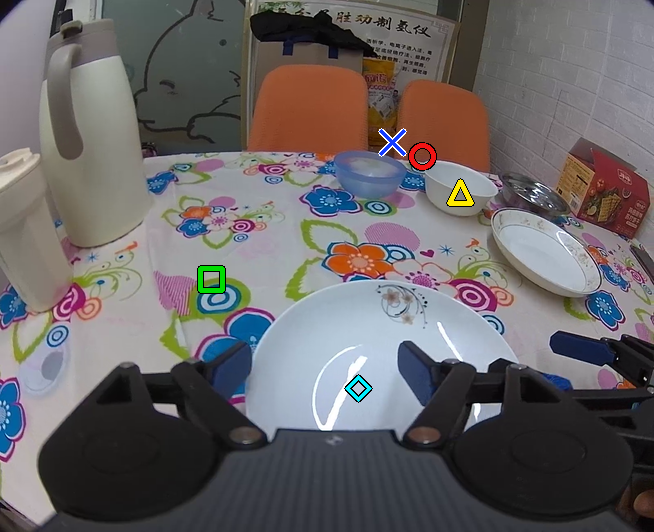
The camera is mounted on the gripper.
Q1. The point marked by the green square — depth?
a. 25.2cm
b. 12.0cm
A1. a.

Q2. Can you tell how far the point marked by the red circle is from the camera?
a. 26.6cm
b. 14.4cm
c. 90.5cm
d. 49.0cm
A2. c.

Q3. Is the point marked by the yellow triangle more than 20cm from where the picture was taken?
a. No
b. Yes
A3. b.

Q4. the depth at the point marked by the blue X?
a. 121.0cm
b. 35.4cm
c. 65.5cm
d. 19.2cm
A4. a.

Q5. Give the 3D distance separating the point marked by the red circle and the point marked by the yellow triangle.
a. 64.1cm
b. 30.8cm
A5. a.

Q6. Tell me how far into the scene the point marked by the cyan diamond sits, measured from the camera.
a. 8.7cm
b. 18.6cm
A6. b.

